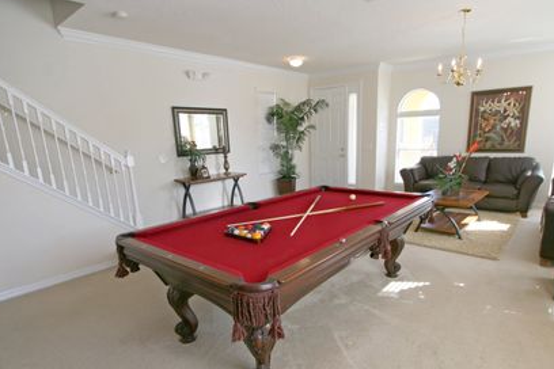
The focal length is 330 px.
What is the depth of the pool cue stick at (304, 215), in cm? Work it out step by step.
Opposite edges: (321, 195), (290, 236)
Real size ≈ 40.6 cm
Size in the image = √((321 - 290)² + (236 - 195)²) = 51 px
Distance from the camera = focal length · real size / size in the image = 330 · 40.6 / 51 = 262.7 cm
